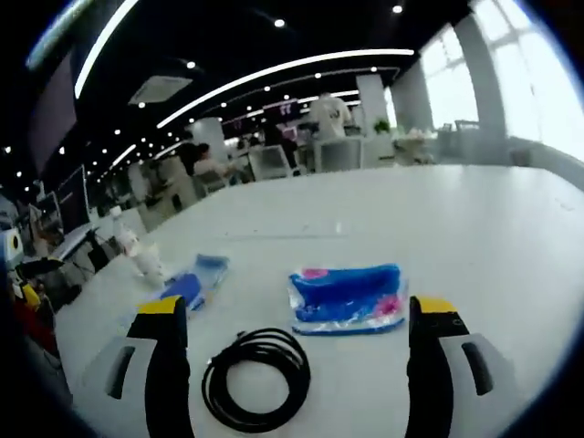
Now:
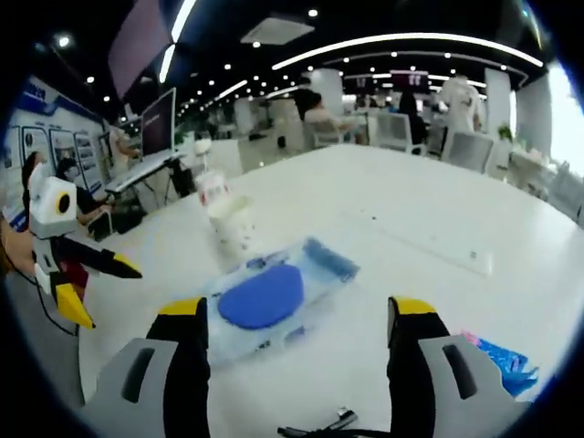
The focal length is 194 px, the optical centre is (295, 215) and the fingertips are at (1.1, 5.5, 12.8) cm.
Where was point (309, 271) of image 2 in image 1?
[202, 273]
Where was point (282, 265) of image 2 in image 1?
[185, 275]
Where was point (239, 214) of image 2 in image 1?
[150, 249]
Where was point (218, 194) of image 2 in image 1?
[133, 244]
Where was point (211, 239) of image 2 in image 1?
[136, 280]
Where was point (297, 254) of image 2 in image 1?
[192, 267]
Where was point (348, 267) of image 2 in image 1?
[221, 260]
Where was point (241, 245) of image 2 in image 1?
[157, 273]
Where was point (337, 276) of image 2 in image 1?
[217, 269]
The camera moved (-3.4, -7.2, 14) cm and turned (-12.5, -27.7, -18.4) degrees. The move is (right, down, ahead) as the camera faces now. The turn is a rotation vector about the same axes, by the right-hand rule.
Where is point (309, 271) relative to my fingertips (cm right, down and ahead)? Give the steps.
Match in image 1: (202, 273)
Lens distortion: large, but it has little effect on this depth
With the camera's turn undone = (202, 273) rotated by (12.5, 27.7, 18.4) degrees = (297, 211)
Parallax in y = 211 - 271 = -60 px
Pixels from centre = 211 - 215 = -4 px
Depth = (focal length * move down - pixels from centre * move ahead) / parallax = (194 * (-7.2) - (-4) * 14) / (-60) = (-1396.8 - (-56)) / (-60) = -1340.8 / (-60) = 22.3 cm
Right of the camera: about 1.7 cm
Down from the camera: about 6.7 cm
From the fingertips = (right, down, depth) - fingertips = (1.7, 6.7, 22.3) - (1.1, 5.5, 12.8) = (0.6, 1.2, 9.5) cm
Between the fingers? no
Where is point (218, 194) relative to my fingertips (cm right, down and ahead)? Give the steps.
Match in image 1: (133, 244)
Lens distortion: too large to triangulate
Depth by eye: about 31.2 cm
Right of the camera: about -13.2 cm
Down from the camera: about -3.5 cm
From the fingertips = (right, down, depth) - fingertips = (-13.2, -3.5, 31.2) - (1.1, 5.5, 12.8) = (-14.3, -9.0, 18.4) cm
Between the fingers? no
